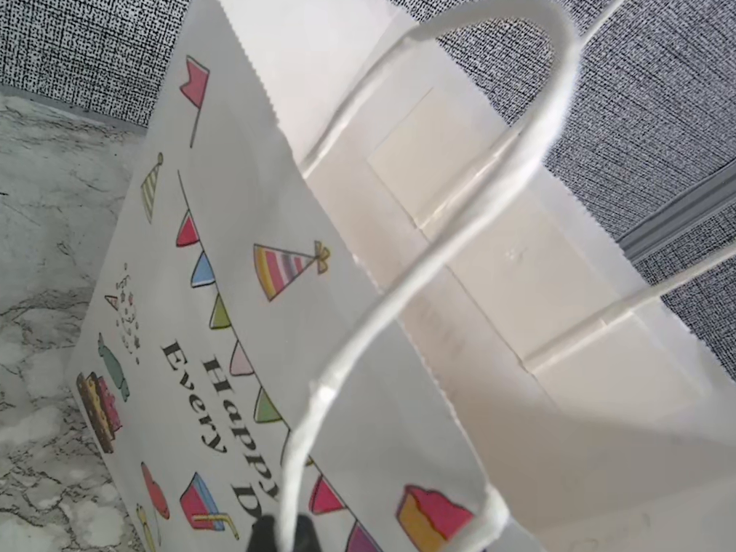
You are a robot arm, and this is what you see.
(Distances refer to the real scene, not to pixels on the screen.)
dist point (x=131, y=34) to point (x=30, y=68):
9.8 centimeters.
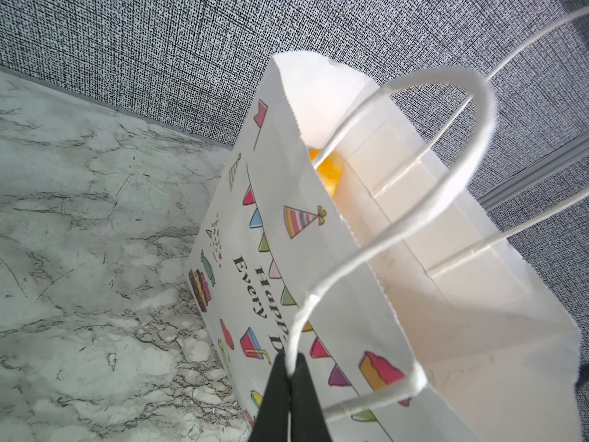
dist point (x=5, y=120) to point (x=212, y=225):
31.2 centimeters.
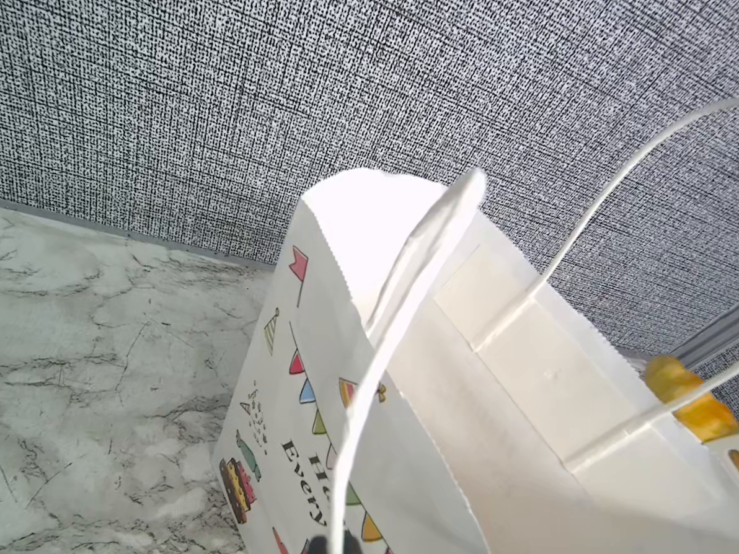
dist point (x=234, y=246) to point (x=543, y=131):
38.7 centimeters.
